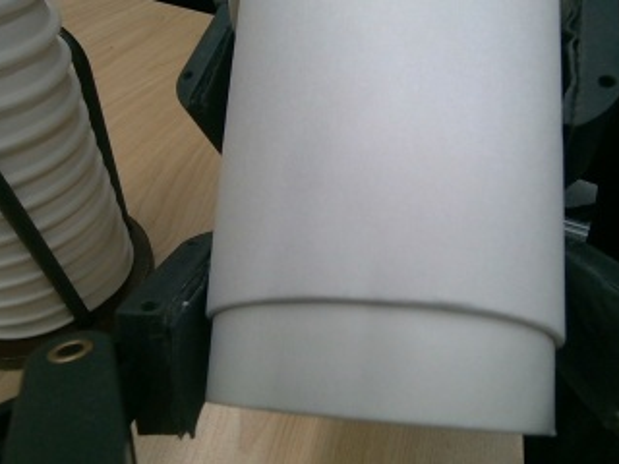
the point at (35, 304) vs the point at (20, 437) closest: the point at (20, 437)
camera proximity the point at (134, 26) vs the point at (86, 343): the point at (86, 343)
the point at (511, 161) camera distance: 6 centimeters
